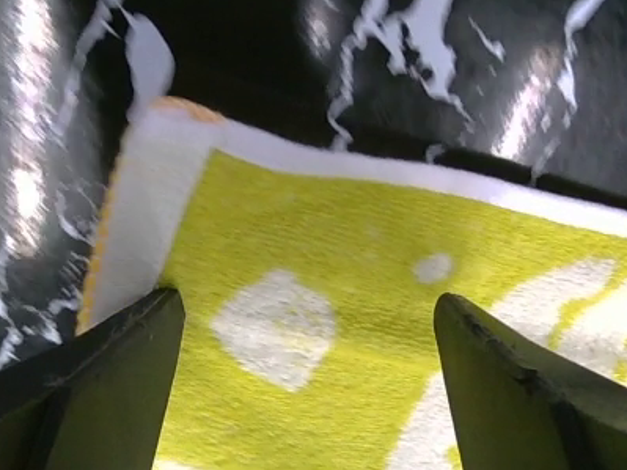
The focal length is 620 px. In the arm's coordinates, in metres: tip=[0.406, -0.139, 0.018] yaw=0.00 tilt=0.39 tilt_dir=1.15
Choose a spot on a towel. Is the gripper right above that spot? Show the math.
Towel: at (311, 260)
Where the gripper would land: (301, 298)
Error right in the picture ≈ 0.003 m
Error up in the picture ≈ 0.011 m
Picture right, in the arm's axes = (cos(yaw), sin(yaw)) = (cos(0.00), sin(0.00)) = (1.000, 0.000)
Picture up, in the arm's axes = (-sin(yaw), cos(yaw)) = (0.000, 1.000)
Move = error right × picture right + error up × picture up = 0.003 × (1.000, 0.000) + 0.011 × (0.000, 1.000) = (0.003, 0.011) m
New position = tip + move = (0.406, -0.139) + (0.003, 0.011) = (0.409, -0.128) m
Distance to move = √(0.003² + 0.011²) = 0.011 m
Lined up (within 0.02 m)? 0.011 < 0.02, so yes
